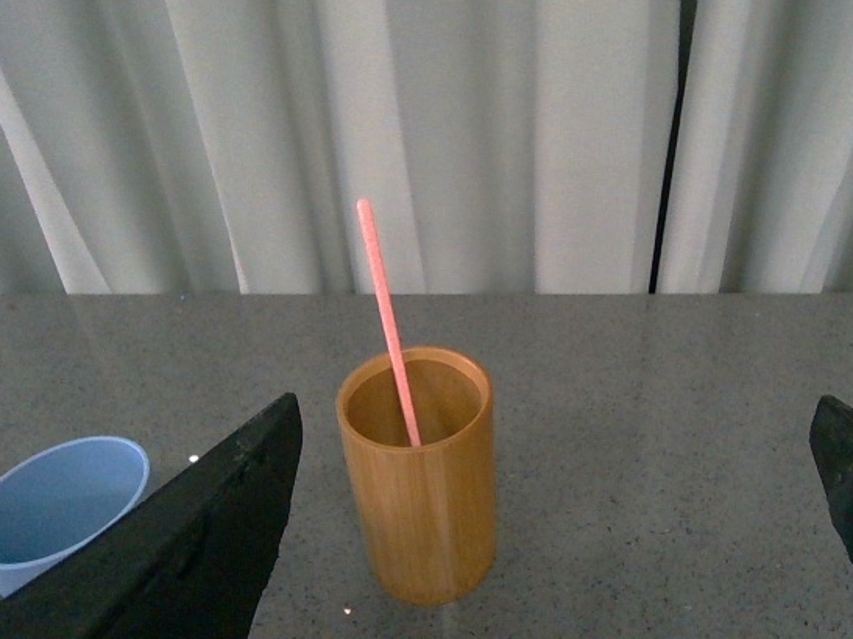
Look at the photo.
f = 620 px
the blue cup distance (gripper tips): 34.3 centimeters
